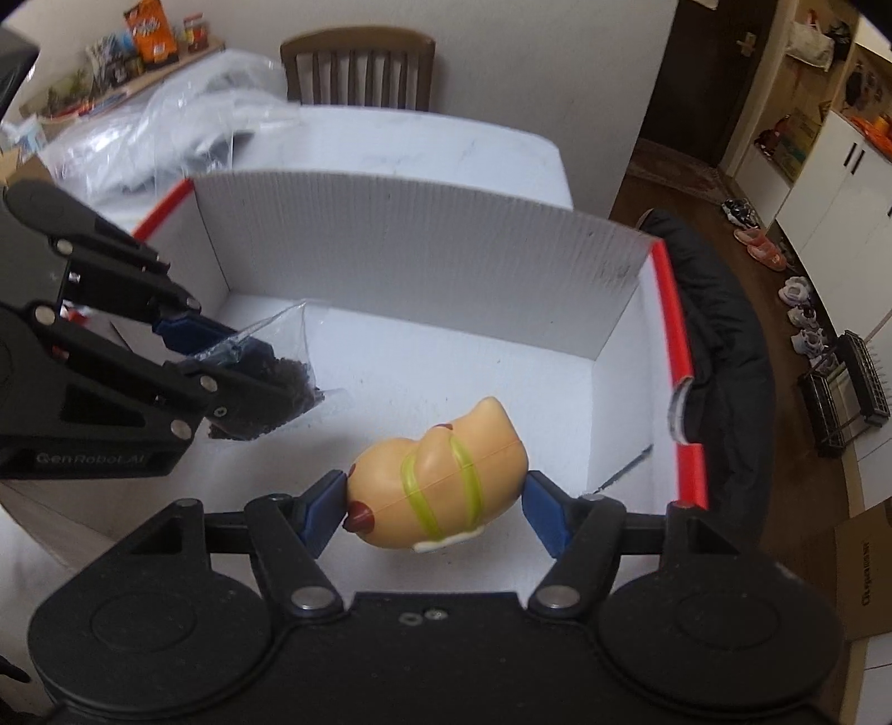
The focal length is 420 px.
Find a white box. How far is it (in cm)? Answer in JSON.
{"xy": [424, 246], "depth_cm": 22.6}
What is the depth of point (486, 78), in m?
0.913
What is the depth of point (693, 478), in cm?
11.9
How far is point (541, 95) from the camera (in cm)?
92.5
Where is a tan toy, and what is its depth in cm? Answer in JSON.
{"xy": [441, 486], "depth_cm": 12.9}
